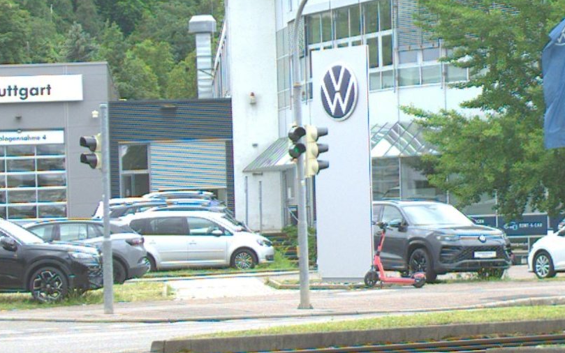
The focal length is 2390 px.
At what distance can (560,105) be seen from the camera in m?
68.7

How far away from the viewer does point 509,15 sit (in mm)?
67930

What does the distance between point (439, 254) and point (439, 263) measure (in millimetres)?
191

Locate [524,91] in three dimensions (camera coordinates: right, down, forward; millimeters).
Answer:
(7075, -2475, 69957)

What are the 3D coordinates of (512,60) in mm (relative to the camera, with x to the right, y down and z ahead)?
(6645, -3330, 69112)

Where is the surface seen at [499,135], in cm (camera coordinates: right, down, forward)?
(617, -115, 6810)

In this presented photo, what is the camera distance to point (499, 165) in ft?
226

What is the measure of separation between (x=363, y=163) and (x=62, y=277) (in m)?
7.02

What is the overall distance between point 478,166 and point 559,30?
6038 millimetres

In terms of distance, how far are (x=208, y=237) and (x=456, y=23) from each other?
13.6 meters

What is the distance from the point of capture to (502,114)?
80.0m

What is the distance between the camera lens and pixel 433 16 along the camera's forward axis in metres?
71.3

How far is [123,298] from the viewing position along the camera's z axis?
42.5 meters

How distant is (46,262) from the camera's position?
139 feet

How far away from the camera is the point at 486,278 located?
4619 cm

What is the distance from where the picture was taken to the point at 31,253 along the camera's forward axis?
42398 millimetres
